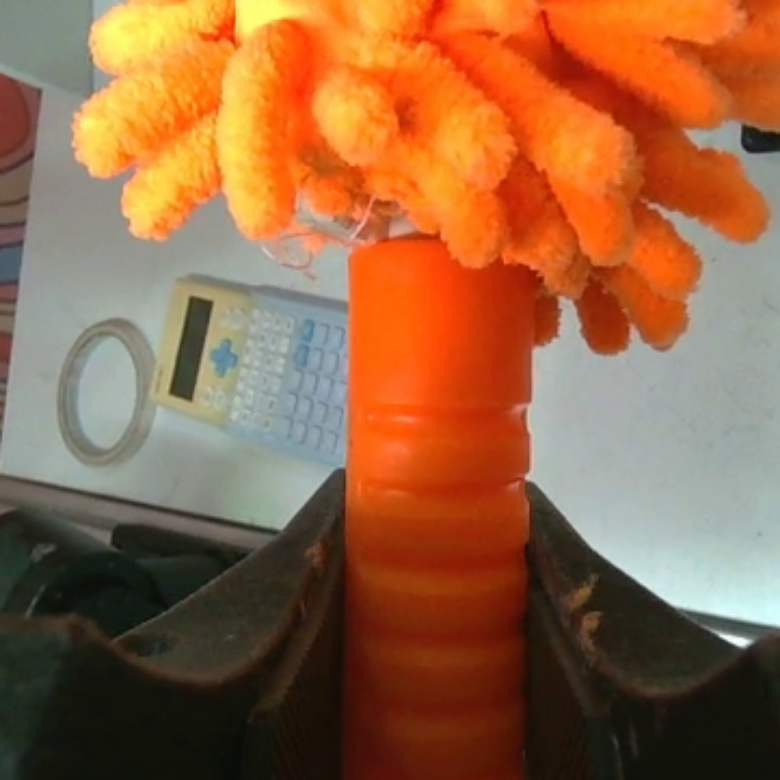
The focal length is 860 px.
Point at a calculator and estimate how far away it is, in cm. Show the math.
Position in the image: (251, 364)
Opposite edges: (245, 439), (275, 291)
Apparent span = sqrt((275 - 245)^2 + (439 - 291)^2) = 151 px
Actual span ≈ 8.2 cm
Depth = focal length * actual span / apparent span = 860 * 8.2 / 151 = 46.7 cm
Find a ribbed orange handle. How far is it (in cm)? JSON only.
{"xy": [439, 327], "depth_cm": 10.5}
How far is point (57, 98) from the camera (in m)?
0.62
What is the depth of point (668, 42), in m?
0.10
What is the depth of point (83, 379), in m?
0.57
